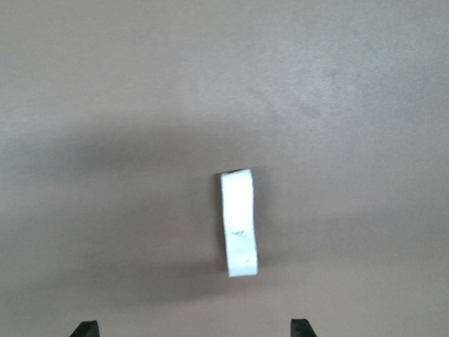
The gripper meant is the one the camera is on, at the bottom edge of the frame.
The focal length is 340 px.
Q: Is the tool tip left of the white strip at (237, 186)? Answer yes or no.
A: Yes
Q: Is the white strip higher or lower than the gripper's aim point in the wrist camera, and by what distance? Measure in cm.
A: I'd say 6.5 cm up.
